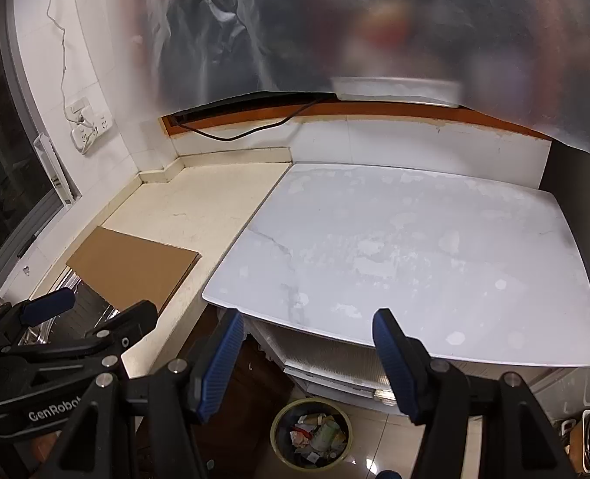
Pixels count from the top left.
Tell me how far into the scene point (101, 368) sits, measured from the camera. Report lengths in cm. Format: JSON
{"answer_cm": 6.8}

How do the translucent plastic sheet at (371, 31) and the round waste bin at (311, 433) compare, which is closer to the camera? Format: JSON
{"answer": "translucent plastic sheet"}

What's farther from the viewpoint: the flat cardboard sheet at (133, 266) or the white marble table at (415, 248)? Format: JSON
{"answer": "flat cardboard sheet"}

For this image, determine the depth of point (278, 242). Report lengths in cm. Format: JSON
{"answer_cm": 44.2}

Say whether point (397, 309) sits closer to the lens than point (159, 188) does. Format: JSON
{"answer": true}

I'd like to know the distance between the round waste bin at (311, 433) and point (159, 188). Report lengths in cm. Format: JSON
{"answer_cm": 92.1}

distance from camera to point (346, 57)? Report lengths in cm. Format: JSON
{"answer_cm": 38.0}

